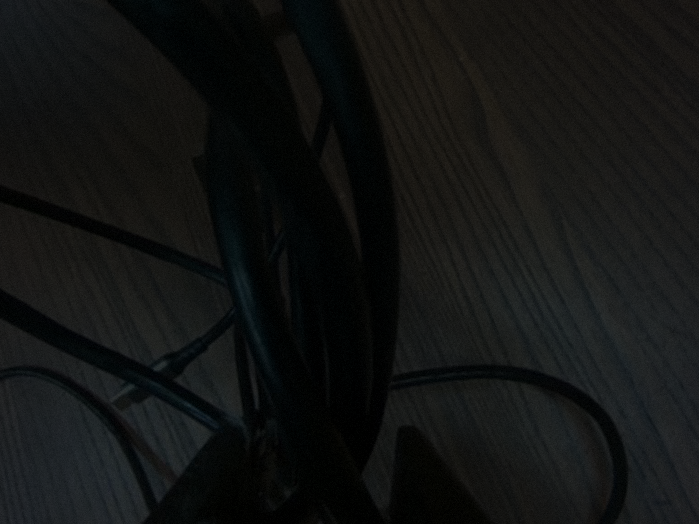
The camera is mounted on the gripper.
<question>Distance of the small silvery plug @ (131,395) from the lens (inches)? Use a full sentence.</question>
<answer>The small silvery plug @ (131,395) sits 11.4 inches from the camera.</answer>
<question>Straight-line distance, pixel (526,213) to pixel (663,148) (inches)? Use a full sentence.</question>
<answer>The actual distance between pixel (526,213) and pixel (663,148) is close to 2.5 inches.</answer>
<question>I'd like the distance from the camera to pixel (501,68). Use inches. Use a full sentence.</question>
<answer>From the viewpoint of this photo, pixel (501,68) is 11.0 inches away.</answer>
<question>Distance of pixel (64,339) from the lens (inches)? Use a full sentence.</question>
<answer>The distance from the camera to pixel (64,339) comes out to 11.7 inches.</answer>
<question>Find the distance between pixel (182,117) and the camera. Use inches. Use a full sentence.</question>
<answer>From where the picture was taken, pixel (182,117) is about 12.4 inches away.</answer>
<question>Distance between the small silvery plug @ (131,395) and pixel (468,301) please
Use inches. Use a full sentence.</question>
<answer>The estimated distance from pixel (468,301) to the small silvery plug @ (131,395) is 6.6 inches.</answer>
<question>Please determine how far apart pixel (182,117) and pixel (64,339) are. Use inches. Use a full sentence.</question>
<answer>The distance separating pixel (182,117) and pixel (64,339) is roughly 5.1 inches.</answer>
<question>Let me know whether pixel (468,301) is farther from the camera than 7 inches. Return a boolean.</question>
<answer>true</answer>
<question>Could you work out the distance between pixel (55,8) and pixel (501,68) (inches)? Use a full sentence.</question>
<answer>Between pixel (55,8) and pixel (501,68), the distance is 10.8 inches.</answer>
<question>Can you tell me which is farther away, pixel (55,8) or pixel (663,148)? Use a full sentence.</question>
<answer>Comparing pixel (663,148) and pixel (55,8), the more distant object is pixel (55,8).</answer>
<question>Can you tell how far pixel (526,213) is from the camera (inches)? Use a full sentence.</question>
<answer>Seen from the camera, pixel (526,213) lies at a depth of 10.4 inches.</answer>
